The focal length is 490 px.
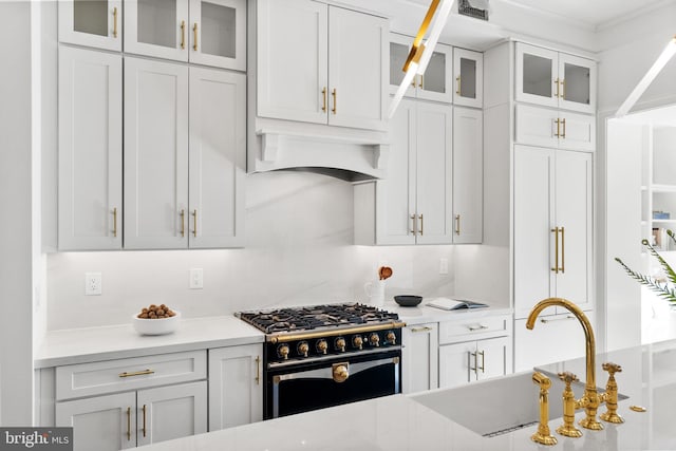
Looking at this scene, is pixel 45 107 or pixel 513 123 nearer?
pixel 45 107

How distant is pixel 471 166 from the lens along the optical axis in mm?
3498

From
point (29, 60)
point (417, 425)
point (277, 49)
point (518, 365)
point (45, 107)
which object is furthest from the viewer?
point (518, 365)

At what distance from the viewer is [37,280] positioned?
2092 millimetres

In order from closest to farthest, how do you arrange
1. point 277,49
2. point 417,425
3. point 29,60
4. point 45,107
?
point 417,425 → point 29,60 → point 45,107 → point 277,49

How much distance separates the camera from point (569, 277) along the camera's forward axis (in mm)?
3555

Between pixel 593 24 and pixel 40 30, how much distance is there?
3.55 m

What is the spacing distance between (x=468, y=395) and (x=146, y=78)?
2.07m

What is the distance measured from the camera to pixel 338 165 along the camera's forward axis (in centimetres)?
288

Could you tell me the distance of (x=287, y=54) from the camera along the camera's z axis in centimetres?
269

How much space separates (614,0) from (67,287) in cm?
377

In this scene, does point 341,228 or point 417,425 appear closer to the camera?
point 417,425

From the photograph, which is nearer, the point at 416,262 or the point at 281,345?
the point at 281,345

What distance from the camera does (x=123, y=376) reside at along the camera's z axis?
2137 millimetres

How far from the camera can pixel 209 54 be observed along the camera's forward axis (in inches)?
103

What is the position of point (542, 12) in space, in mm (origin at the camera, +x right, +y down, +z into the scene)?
(1397, -1459, 3371)

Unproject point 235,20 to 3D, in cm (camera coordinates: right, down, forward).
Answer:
(-56, -112, 269)

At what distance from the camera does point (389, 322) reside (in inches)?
107

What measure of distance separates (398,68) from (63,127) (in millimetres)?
1983

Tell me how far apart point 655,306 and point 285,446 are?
406 centimetres

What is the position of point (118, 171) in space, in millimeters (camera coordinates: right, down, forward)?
(-1067, -262, 2400)

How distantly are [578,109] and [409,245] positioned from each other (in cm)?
166

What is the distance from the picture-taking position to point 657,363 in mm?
1892
